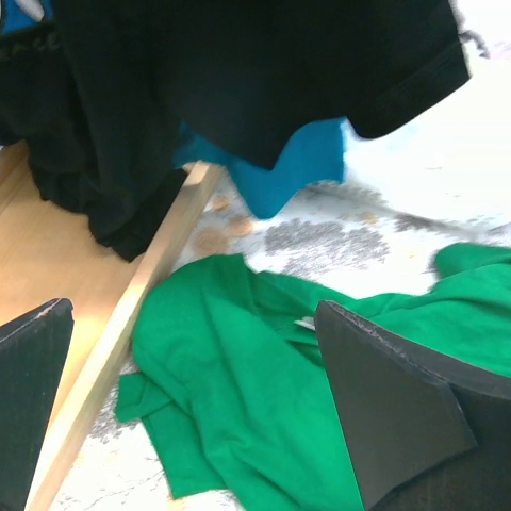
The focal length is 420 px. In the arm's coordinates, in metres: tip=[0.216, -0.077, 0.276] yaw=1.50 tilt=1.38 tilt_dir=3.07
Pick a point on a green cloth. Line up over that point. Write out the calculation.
Green cloth: pixel (230, 393)
Going straight down, the gripper lands at: (206, 413)
Gap right in the picture ≈ 0.020 m
Gap up in the picture ≈ 0.015 m
Picture right, in the arm's axes = (cos(yaw), sin(yaw)) = (cos(1.50), sin(1.50)) = (0.071, 0.997)
Picture up, in the arm's axes = (-sin(yaw), cos(yaw)) = (-0.997, 0.071)
Move = gap right × picture right + gap up × picture up = 0.020 × (0.071, 0.997) + 0.015 × (-0.997, 0.071) = (-0.014, 0.021) m
Target = tip + move = (0.216, -0.077) + (-0.014, 0.021) = (0.202, -0.056) m
Distance to move = √((-0.014)² + 0.021²) = 0.025 m
Lined up already (within 0.02 m)? 0.025 ≥ 0.02, so no
